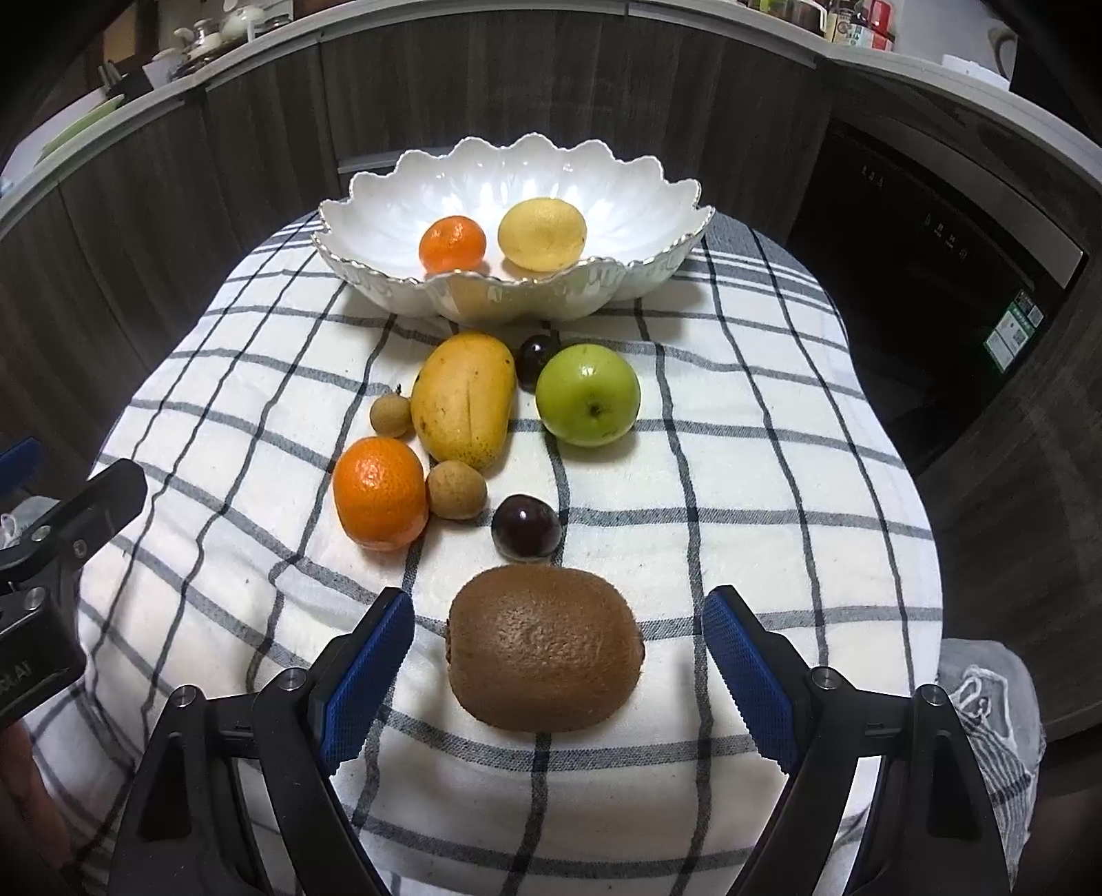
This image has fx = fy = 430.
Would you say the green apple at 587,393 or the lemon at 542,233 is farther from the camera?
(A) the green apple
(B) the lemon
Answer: B
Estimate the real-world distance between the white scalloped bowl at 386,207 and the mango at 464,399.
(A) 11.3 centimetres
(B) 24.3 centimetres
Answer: B
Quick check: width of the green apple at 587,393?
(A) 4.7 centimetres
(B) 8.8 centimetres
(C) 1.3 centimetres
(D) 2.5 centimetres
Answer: A
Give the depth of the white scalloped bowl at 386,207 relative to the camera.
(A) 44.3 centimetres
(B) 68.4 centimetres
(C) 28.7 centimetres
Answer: C
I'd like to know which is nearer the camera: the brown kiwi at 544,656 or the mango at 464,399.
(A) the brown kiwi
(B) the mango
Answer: A
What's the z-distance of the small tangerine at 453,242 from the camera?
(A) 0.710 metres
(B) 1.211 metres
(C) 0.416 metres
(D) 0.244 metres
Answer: D
